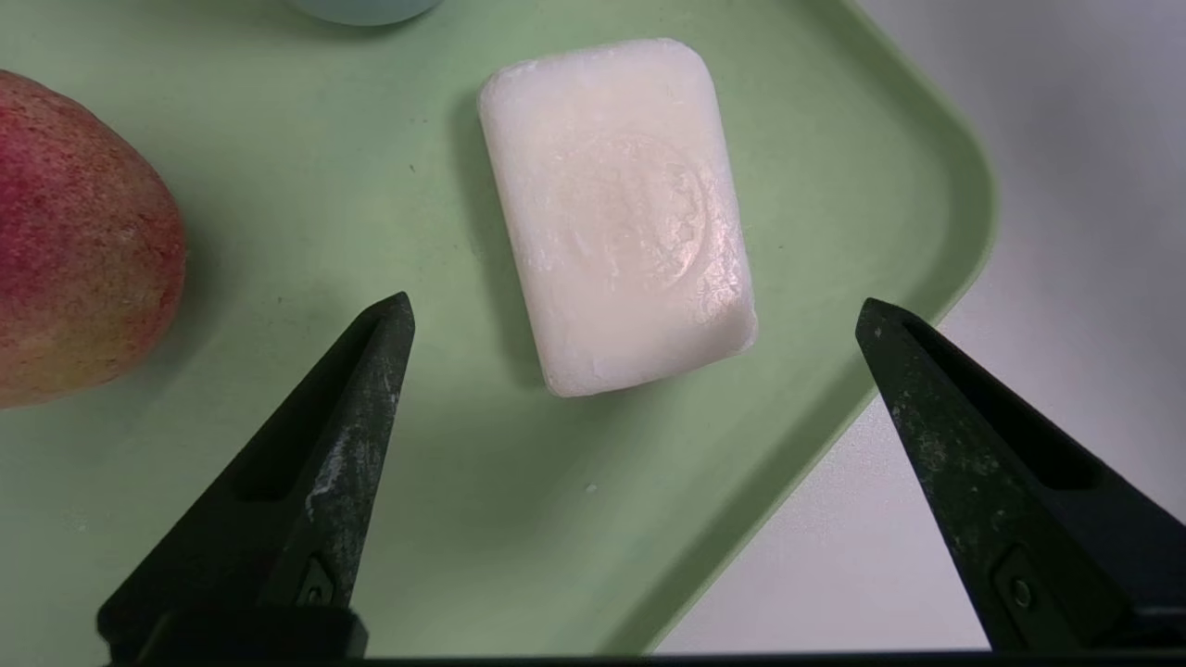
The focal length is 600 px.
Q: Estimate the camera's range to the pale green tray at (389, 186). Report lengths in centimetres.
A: I'd estimate 17.0 cm.
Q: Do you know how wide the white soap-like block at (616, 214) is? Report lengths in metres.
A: It's about 0.059 m across.
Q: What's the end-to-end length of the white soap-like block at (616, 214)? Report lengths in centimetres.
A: 8.4 cm or so.
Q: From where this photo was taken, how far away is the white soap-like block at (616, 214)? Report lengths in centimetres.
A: Roughly 15.0 cm from the viewpoint.
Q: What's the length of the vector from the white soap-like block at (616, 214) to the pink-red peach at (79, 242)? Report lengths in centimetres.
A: I get 11.4 cm.
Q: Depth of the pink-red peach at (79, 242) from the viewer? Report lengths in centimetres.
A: 11.9 cm.
